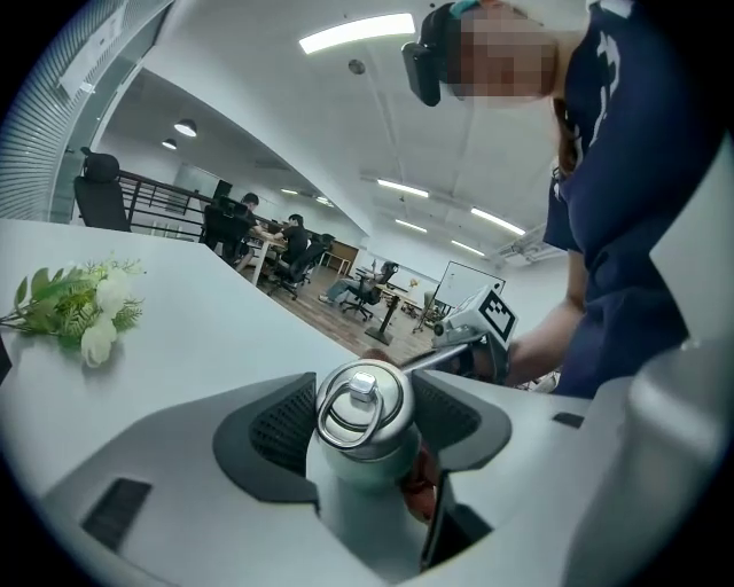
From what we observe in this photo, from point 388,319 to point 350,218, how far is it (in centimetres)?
372.0

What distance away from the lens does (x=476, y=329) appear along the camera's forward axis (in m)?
0.191

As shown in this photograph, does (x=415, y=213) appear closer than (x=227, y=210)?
No

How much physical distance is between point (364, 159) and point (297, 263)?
357.1cm

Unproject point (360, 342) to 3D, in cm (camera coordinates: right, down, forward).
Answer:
(-6.1, 65.1, 218.0)

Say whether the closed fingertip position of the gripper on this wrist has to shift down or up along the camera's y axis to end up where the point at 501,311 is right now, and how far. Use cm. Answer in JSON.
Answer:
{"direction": "up", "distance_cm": 2.8}

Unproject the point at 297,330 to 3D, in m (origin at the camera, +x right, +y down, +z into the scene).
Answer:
(-0.150, 0.086, 0.364)

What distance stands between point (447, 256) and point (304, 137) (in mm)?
5141

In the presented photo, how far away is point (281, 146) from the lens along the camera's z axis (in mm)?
2336

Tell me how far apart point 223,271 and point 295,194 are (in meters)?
6.003

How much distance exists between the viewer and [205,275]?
380mm

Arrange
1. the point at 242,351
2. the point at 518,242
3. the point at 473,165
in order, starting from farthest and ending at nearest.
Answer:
1. the point at 518,242
2. the point at 473,165
3. the point at 242,351

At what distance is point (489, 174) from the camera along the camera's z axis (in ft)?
9.182

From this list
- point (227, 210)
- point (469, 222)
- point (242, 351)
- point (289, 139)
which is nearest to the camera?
point (242, 351)

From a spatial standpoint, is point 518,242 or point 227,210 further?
point 518,242

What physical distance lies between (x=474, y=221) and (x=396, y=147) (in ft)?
10.282

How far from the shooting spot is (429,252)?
541.2 centimetres

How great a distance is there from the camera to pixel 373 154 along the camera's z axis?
11.695 feet

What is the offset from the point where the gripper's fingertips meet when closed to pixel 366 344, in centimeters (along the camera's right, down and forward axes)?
(0.5, 63.2, 208.2)

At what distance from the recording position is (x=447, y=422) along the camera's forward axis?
6.2 cm

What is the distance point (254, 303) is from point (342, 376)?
391 mm

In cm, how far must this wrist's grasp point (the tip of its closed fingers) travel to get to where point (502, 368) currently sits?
16.4

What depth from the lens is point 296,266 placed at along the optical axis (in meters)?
2.293

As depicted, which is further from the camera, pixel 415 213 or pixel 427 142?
pixel 415 213

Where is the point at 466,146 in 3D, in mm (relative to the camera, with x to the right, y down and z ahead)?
(1897, -2750, 2425)

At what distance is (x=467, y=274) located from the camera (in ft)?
10.403

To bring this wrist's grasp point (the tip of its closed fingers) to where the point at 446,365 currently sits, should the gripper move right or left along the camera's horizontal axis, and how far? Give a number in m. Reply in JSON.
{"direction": "right", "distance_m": 0.080}
